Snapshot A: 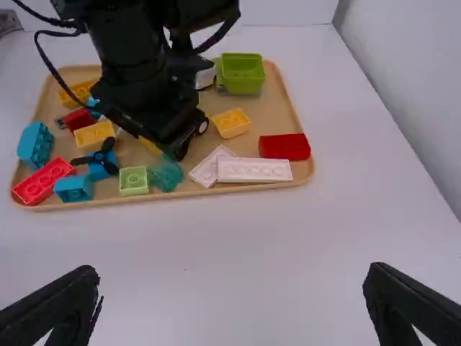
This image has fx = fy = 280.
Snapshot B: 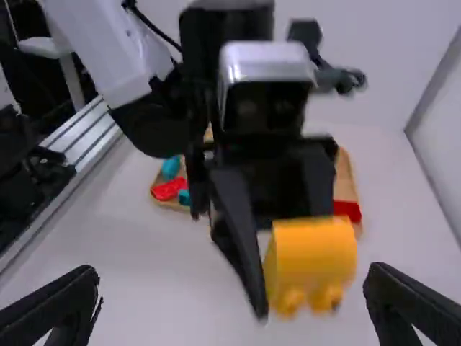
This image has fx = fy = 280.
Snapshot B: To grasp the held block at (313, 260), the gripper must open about 4.1cm.
